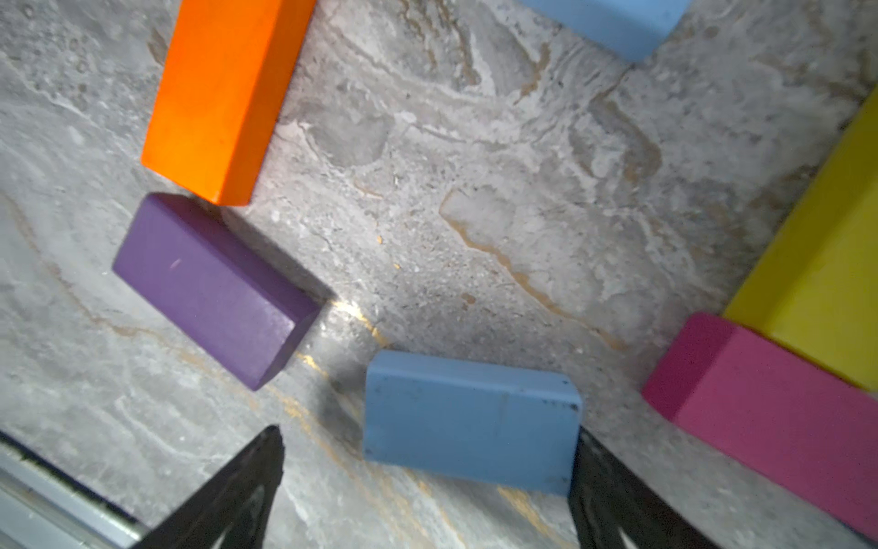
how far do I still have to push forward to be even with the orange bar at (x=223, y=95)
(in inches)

1.4 inches.

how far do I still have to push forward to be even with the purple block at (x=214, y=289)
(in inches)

0.7 inches.

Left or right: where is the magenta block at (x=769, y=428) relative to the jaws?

Right.

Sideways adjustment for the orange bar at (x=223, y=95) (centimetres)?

Left by 5.8 centimetres.

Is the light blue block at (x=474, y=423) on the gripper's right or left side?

Right.

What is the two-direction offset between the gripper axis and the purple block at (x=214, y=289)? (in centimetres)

Left by 6.5 centimetres / up by 4.0 centimetres.

